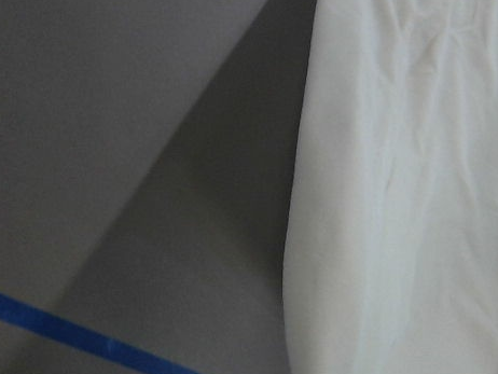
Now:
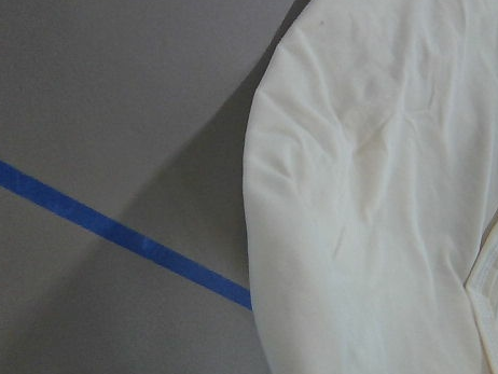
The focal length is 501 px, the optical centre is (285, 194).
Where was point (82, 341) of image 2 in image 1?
out of view
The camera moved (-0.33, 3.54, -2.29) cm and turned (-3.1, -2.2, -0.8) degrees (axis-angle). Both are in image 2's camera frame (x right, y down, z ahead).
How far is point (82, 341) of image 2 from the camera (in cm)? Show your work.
In image 1: out of view, so can't triangulate
Estimated depth ~ 25.3 cm
